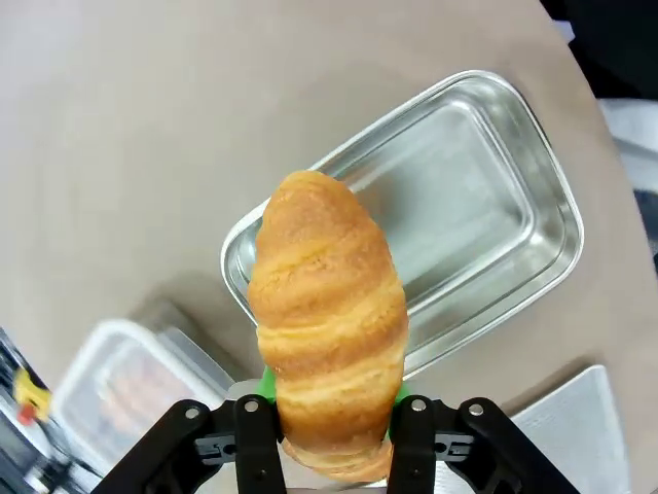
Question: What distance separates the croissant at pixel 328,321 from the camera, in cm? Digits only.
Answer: 10

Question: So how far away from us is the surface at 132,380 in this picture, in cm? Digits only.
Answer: 27

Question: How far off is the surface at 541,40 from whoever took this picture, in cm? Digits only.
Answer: 19

